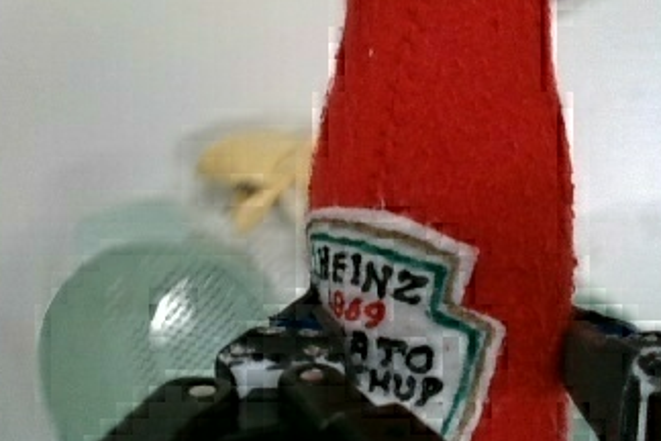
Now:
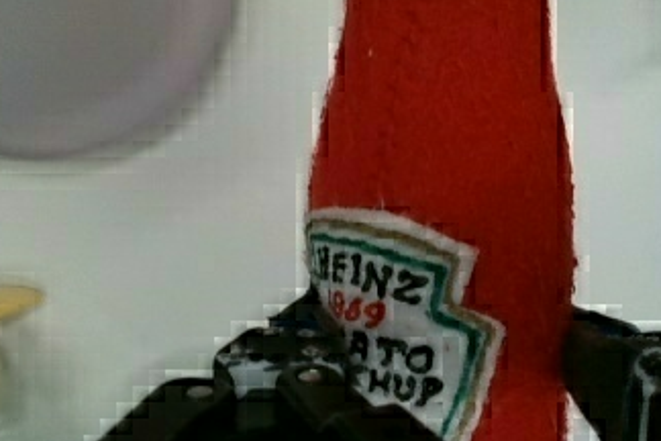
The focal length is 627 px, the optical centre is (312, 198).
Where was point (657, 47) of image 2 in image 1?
[283, 208]
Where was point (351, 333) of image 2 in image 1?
moved
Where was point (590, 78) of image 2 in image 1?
[212, 221]
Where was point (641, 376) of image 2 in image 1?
on the gripper
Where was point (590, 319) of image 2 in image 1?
on the gripper
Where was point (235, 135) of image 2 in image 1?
out of view
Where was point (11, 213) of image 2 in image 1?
out of view
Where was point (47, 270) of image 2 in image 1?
out of view
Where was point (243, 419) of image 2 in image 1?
on the gripper
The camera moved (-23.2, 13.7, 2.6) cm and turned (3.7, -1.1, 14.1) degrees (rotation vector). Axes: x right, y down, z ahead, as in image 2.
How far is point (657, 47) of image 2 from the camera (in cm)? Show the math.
In image 1: (283, 208)
Lens distortion: small
With the camera's turn undone = (283, 208) rotated by (-3.7, 1.1, -14.1) degrees = (303, 253)
Parallax in x = 303 − 657 = -354 px
Pixels from centre = 303 − 312 = -9 px
Depth = (focal length × move right − pixels from centre × move ahead) / parallax = (627 × (-23.2) − (-9) × 2.6) / (-354) = (-14546.4 − (-23.4)) / (-354) = -14523 / (-354) = 41.0 cm
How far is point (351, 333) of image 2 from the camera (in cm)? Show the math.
In image 1: it moved, so can't triangulate
Depth by eye ≈ 13.5 cm
